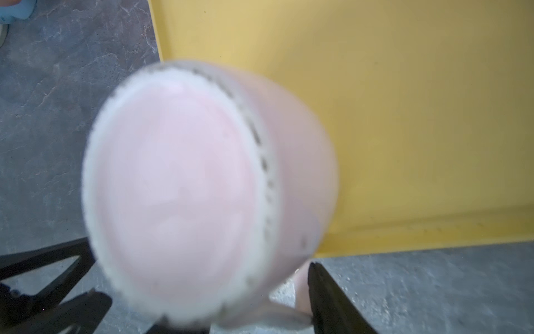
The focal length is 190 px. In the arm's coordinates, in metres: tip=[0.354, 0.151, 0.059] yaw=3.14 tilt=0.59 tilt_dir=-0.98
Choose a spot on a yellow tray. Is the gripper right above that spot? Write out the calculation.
Yellow tray: pixel (412, 75)
Going straight down, the gripper lands at: (280, 240)
Offset right in the picture ~ 0.079 m
Offset up in the picture ~ 0.098 m
Picture right, in the arm's axes = (cos(yaw), sin(yaw)) = (cos(3.14), sin(3.14)) = (-1.000, 0.002)
Picture up, in the arm's axes = (-sin(yaw), cos(yaw)) = (-0.002, -1.000)
Move = offset right * picture right + offset up * picture up = 0.079 * (-1.000, 0.002) + 0.098 * (-0.002, -1.000) = (-0.079, -0.098) m
New position = tip + move = (0.354, 0.151) + (-0.079, -0.098) = (0.275, 0.053) m
Distance to move = sqrt((-0.079)**2 + (-0.098)**2) = 0.126 m
Lined up (within 0.02 m)? 0.126 >= 0.02, so no
